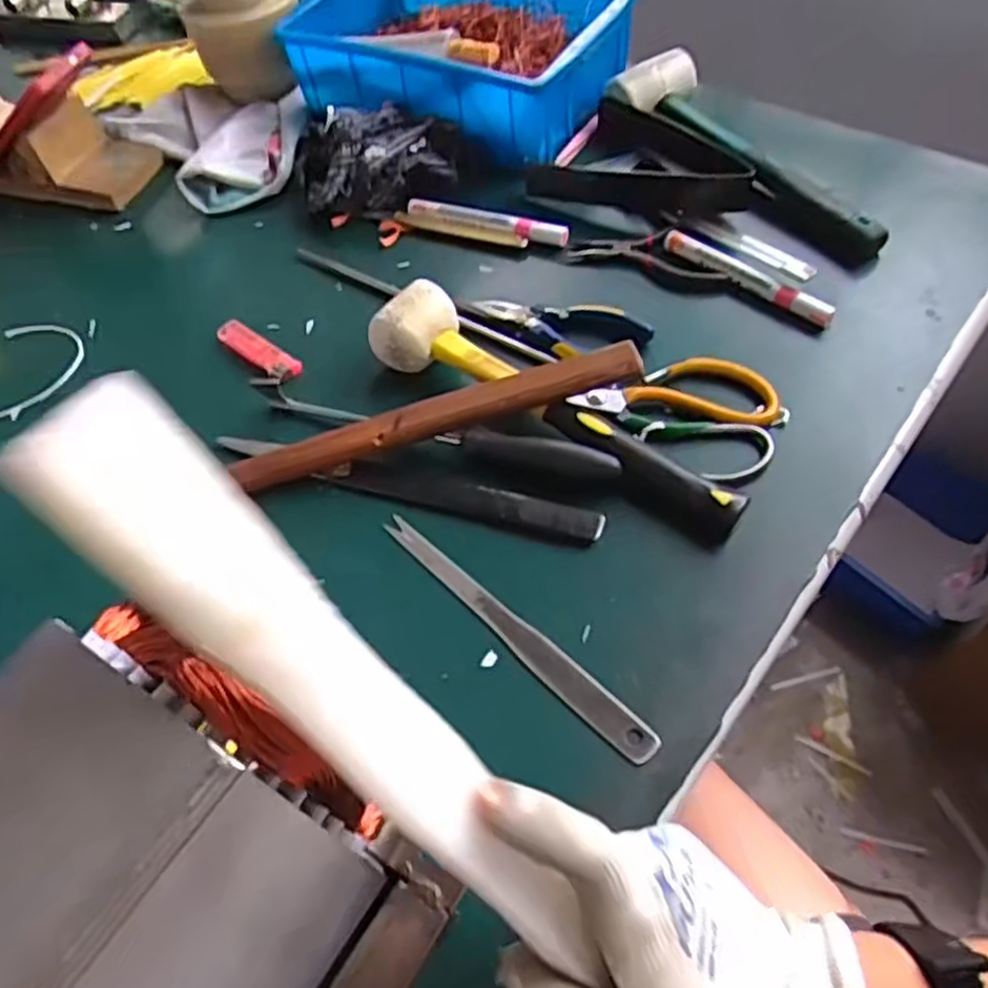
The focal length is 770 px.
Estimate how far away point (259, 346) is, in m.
0.577
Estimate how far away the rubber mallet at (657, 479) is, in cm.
50.1
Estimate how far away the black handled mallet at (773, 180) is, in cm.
64.0
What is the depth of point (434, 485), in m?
0.489
